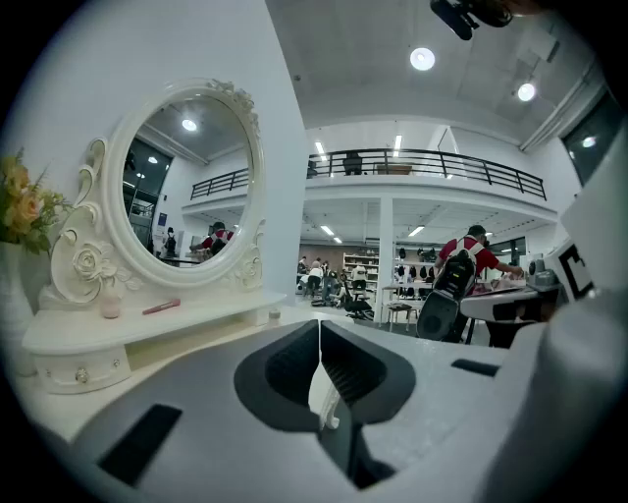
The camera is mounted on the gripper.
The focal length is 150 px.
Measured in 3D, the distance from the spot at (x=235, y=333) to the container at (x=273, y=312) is 18.0 cm.
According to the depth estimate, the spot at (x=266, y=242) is 68.6 cm from the camera.
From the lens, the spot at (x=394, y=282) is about 258.8 cm away.
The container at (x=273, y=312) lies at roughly 35.0 cm from the camera.
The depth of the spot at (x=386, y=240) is 254.3 cm.
